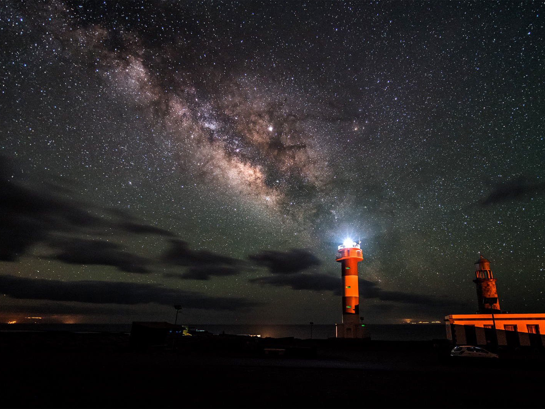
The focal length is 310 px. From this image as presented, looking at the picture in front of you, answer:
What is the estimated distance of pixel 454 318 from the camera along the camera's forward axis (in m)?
42.8

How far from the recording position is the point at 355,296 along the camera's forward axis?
47.2 meters

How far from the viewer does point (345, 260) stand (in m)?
50.0

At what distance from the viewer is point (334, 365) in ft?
63.2

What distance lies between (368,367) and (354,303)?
2965 cm

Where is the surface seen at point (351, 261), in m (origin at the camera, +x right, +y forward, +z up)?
(13.12, 49.44, -9.52)

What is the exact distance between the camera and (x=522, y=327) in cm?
3679

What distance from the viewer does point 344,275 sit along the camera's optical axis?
1933 inches

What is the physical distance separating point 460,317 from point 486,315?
128 inches

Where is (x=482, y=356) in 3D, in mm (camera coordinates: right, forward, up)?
(13898, 19593, -10076)

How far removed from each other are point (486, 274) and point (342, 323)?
89.7ft

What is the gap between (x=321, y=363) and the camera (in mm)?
19743

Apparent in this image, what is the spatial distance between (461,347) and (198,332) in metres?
70.8

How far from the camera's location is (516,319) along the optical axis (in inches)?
1488

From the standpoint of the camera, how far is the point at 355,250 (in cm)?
4983

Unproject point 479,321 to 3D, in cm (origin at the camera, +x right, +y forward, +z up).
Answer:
(2821, 4031, -1594)
